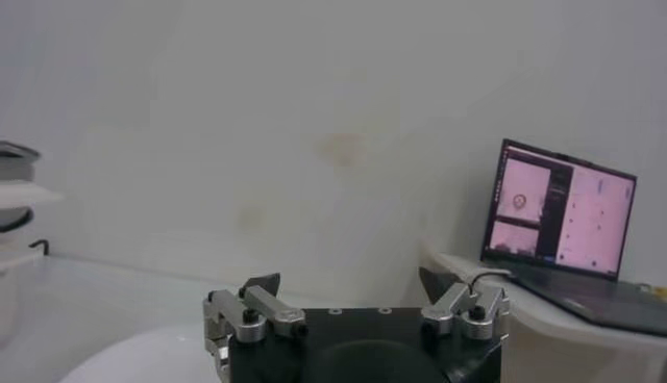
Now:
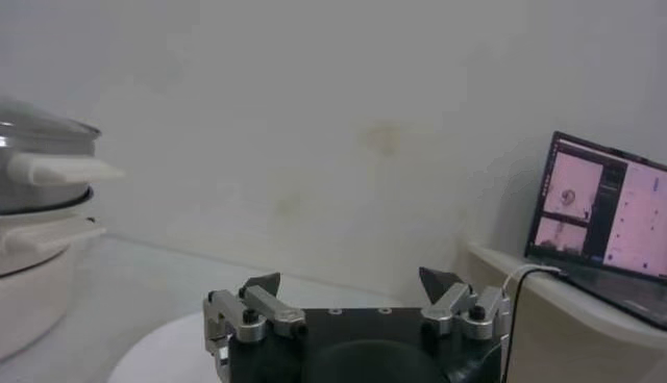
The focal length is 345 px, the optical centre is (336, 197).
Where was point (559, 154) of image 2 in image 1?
[509, 160]
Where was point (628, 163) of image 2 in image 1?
[574, 167]
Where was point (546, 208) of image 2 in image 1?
[499, 212]
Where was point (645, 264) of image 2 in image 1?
[594, 262]
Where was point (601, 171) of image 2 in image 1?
[549, 175]
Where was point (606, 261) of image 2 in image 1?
[557, 261]
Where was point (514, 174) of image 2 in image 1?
[470, 180]
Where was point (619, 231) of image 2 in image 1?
[569, 232]
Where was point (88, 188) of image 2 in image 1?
[27, 213]
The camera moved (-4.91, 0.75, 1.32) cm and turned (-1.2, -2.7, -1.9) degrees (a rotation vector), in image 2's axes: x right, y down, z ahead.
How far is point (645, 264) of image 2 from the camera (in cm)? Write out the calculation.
In image 1: (594, 262)
Lens distortion: small
Corrected for the turn = (594, 262) rotated by (1.2, 2.7, 1.9) degrees = (617, 266)
Parallax in x = 617 - 645 = -28 px
Pixels from centre = 617 - 336 = 281 px
Depth = (focal length * move right - pixels from centre * move ahead) / parallax = (345 * (-4.91) - 281 * 1.32) / (-28) = (-1693.95 - 370.92) / (-28) = -2064.87 / (-28) = 73.7 cm
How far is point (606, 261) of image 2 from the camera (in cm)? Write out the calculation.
In image 1: (557, 261)
Lens distortion: small
Corrected for the turn = (557, 261) rotated by (1.2, 2.7, 1.9) degrees = (577, 263)
Parallax in x = 577 - 606 = -29 px
Pixels from centre = 577 - 336 = 241 px
Depth = (focal length * move right - pixels from centre * move ahead) / parallax = (345 * (-4.91) - 241 * 1.32) / (-29) = (-1693.95 - 318.12) / (-29) = -2012.07 / (-29) = 69.4 cm
